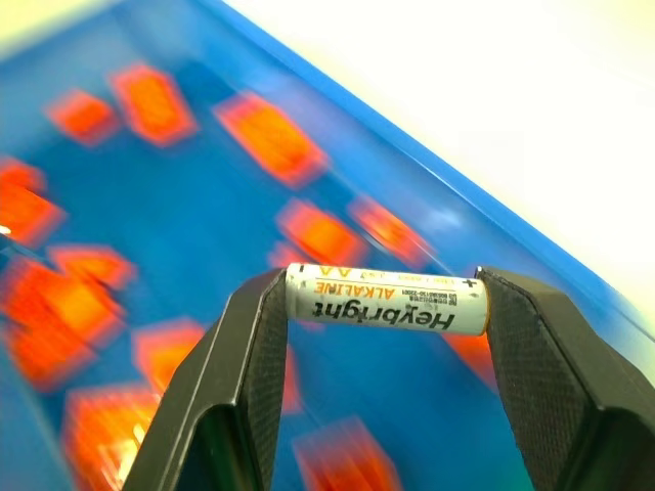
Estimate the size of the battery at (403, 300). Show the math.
Actual span ≈ 4.7 cm
Opposite edges: (287, 291), (488, 308)
Span in pixels = √((488 − 287)² + (308 − 291)²) = 202 px
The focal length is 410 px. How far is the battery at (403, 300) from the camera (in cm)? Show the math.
Depth = focal length × actual span / span in pixels = 410 × 4.7 / 202 = 9.5 cm
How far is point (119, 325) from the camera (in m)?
0.204
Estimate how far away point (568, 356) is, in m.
0.062
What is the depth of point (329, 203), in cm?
22.8
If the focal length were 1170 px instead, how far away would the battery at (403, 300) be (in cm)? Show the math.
Depth = focal length × actual span / span in pixels = 1170 × 4.7 / 202 = 27.2 cm
